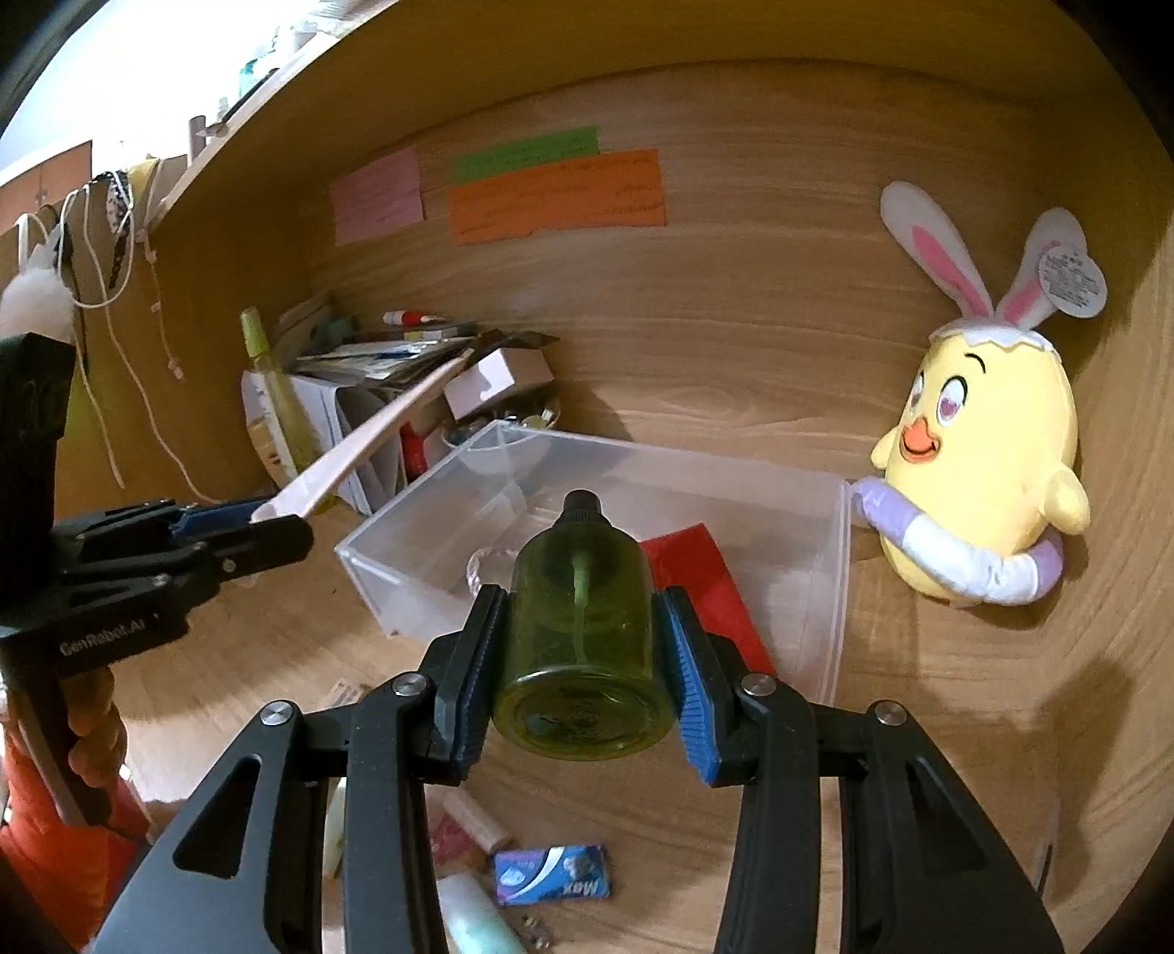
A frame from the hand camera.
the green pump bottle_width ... 33 mm
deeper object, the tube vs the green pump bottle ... the tube
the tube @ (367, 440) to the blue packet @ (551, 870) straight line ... 202 mm
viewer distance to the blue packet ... 143 mm
